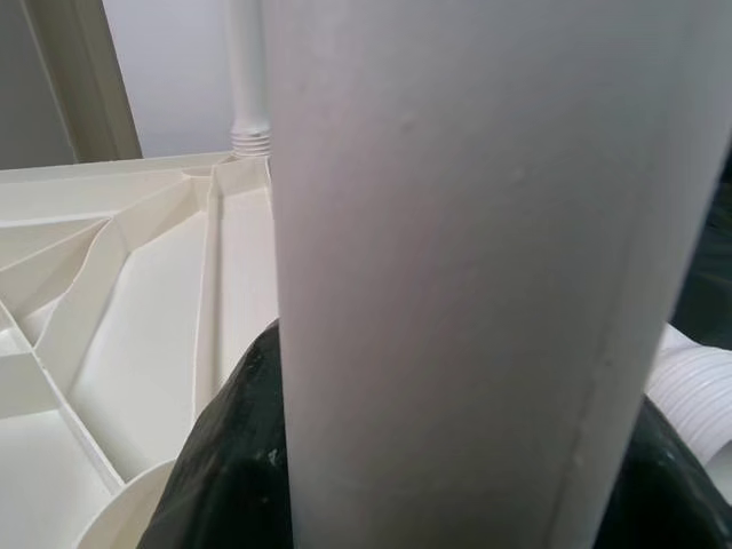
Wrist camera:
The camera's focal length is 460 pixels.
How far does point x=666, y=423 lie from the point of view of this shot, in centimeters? 6.5 cm
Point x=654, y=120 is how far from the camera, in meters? 0.044 m
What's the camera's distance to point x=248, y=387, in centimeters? 6.4 cm
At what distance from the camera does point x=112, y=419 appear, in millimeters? 196 mm
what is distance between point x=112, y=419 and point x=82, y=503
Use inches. 1.6 in
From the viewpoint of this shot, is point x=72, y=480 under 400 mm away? yes
